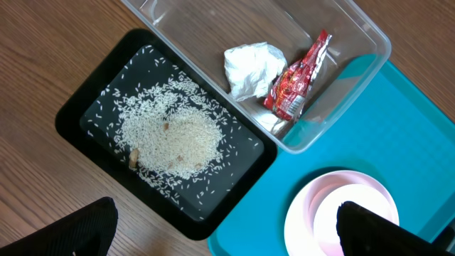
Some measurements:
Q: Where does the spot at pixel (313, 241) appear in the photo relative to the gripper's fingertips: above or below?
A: In the photo, the spot at pixel (313, 241) is below the gripper's fingertips.
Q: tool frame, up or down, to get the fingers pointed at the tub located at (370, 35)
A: For pointing at the tub located at (370, 35), the required vertical shift in the gripper's frame is up.
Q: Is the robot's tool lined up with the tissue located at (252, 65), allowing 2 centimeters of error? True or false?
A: False
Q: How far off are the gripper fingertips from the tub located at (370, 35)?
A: The tub located at (370, 35) sits 28.9 centimeters from the gripper's fingertips.
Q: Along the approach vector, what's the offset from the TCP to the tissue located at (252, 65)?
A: The forward distance from the fingertips along the gripper's pointing direction to the tissue located at (252, 65) is 24.6 centimeters.
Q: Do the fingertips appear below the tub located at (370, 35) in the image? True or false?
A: True.
